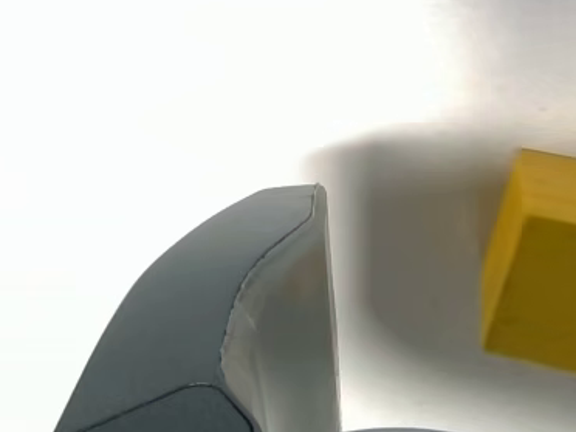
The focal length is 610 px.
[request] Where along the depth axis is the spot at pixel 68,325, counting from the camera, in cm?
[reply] around 23.8 cm
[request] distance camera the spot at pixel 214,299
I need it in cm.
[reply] around 8.9 cm
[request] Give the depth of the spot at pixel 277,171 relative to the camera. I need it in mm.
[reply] around 183 mm
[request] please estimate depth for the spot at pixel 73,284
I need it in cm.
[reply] around 22.7 cm
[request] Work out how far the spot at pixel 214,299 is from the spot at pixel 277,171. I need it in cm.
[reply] around 9.8 cm
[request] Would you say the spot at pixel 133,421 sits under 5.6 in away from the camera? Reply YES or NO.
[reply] YES
